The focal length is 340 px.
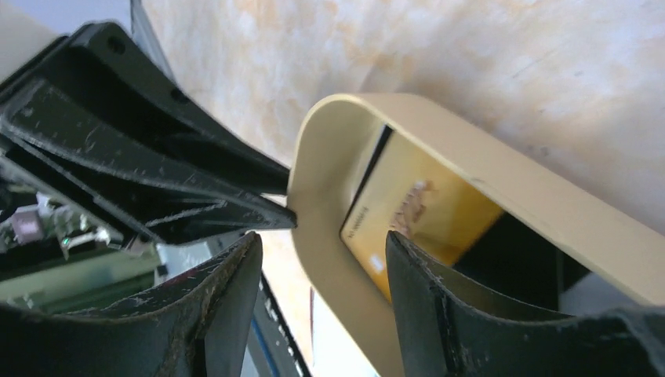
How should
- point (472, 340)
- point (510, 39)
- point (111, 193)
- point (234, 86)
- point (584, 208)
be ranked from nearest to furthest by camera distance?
point (472, 340), point (584, 208), point (510, 39), point (111, 193), point (234, 86)

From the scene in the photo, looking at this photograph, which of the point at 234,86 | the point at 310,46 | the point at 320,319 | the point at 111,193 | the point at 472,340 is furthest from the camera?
the point at 234,86

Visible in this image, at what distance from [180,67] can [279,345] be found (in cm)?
35.7

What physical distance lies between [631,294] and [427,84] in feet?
0.345

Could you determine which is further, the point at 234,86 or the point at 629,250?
the point at 234,86

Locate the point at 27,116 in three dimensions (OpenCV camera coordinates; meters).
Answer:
(-0.114, -0.028, 0.125)

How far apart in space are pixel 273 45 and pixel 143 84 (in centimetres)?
10.8

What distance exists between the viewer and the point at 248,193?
16.3cm

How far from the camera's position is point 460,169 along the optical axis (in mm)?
91

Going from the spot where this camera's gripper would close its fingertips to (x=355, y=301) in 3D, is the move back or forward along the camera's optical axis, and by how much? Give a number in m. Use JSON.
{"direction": "forward", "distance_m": 0.019}

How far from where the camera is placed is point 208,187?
0.513 feet

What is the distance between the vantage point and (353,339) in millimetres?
152

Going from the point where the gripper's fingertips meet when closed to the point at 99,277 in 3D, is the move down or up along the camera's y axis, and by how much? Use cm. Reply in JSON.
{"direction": "down", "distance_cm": 104.2}

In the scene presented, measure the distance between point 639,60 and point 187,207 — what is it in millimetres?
183

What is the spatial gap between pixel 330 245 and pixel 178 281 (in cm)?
10.0

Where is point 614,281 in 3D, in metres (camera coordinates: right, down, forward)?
(0.057, 0.018, 0.068)

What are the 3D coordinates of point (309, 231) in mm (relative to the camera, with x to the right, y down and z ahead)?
(-12, 21, 177)

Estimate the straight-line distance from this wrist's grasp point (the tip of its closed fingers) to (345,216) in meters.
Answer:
0.041

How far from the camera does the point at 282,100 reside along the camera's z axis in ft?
0.806

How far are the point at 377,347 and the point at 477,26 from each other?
0.137 meters

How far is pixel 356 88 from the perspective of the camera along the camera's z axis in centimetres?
18.2

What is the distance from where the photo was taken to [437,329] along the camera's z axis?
0.080m

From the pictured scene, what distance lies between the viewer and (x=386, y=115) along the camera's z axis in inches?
4.42

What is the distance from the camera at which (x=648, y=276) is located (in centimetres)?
7.1

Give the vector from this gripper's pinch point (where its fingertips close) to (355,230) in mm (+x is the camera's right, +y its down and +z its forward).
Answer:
(16, 0, 31)

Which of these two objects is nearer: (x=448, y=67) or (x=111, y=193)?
(x=448, y=67)
